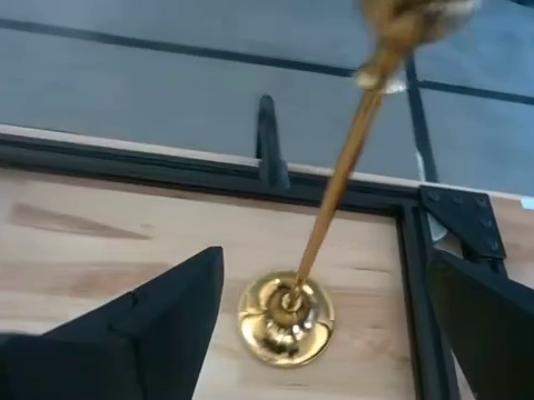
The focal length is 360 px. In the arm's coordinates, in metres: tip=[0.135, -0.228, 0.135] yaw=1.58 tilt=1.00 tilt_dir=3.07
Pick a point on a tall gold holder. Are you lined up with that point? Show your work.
Tall gold holder: at (293, 311)
Going straight down, the gripper lands at: (282, 369)
Gap right in the picture: about 0.005 m
Gap up in the picture: about 0.036 m
Picture right, in the arm's axes = (cos(yaw), sin(yaw)) = (cos(1.58), sin(1.58)) = (-0.009, 1.000)
Picture up, in the arm's axes = (-sin(yaw), cos(yaw)) = (-1.000, -0.009)
Move = gap right * picture right + gap up * picture up = 0.005 * (-0.009, 1.000) + 0.036 * (-1.000, -0.009) = (-0.036, 0.005) m
New position = tip + move = (0.135, -0.228) + (-0.036, 0.005) = (0.099, -0.223) m
Length of the move = sqrt((-0.036)^2 + 0.005^2) = 0.036 m
Lined up (within 0.02 m)? 0.036 >= 0.02, so no
